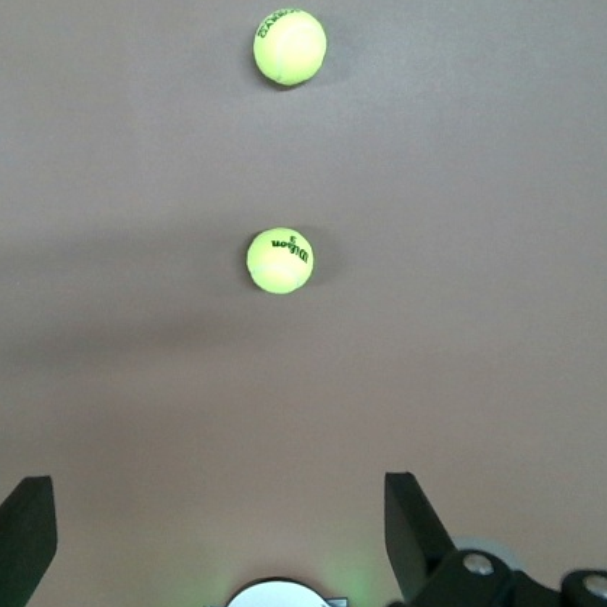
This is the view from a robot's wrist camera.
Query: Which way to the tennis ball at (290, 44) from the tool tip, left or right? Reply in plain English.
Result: Hmm, right.
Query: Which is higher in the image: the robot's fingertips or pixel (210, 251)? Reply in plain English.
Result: In the image, pixel (210, 251) appears higher than the robot's fingertips.
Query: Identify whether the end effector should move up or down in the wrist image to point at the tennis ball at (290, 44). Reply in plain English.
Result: Up, as the camera sees it.
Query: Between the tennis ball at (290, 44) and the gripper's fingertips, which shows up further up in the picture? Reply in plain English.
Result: The tennis ball at (290, 44) is further up in the picture.
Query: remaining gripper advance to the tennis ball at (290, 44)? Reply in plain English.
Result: 37.0cm.
